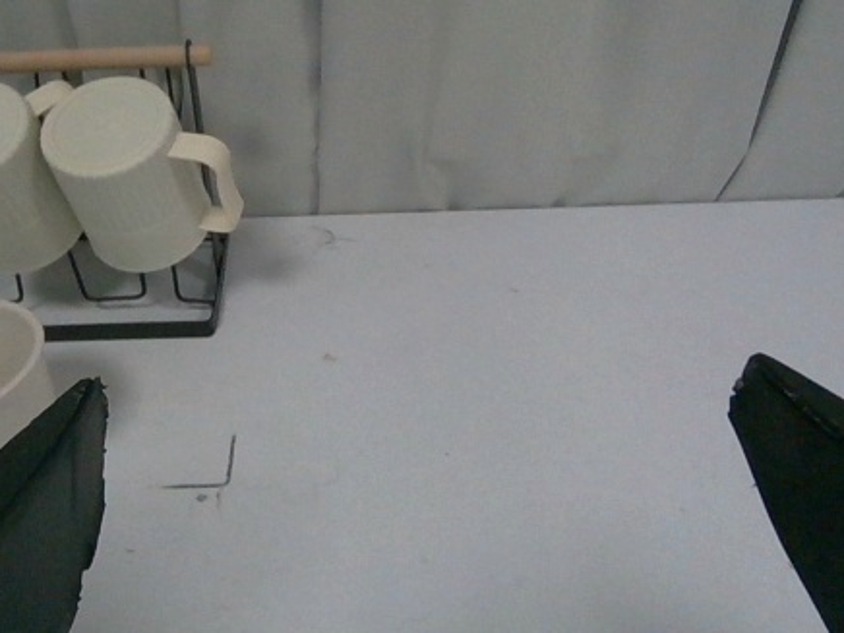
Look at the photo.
how long the cup @ (117, 148) is? Tell me briefly.
Answer:
I'd guess 11.6 cm.
how wide the cup @ (117, 148) is? Tell me briefly.
Answer:
Maybe 8.2 cm.
